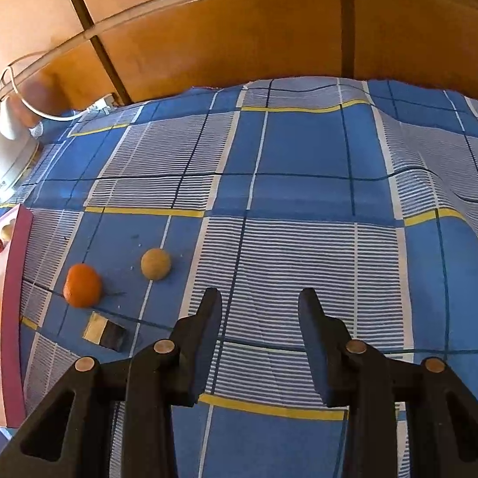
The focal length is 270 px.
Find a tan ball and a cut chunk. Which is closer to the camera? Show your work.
Tan ball: at (156, 264), depth: about 20.8 cm
Cut chunk: at (104, 332), depth: about 17.0 cm
Compare the depths: 17.0 < 20.8
Closer: cut chunk
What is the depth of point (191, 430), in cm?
14.6
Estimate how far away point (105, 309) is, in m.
0.21
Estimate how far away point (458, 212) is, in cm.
17.4
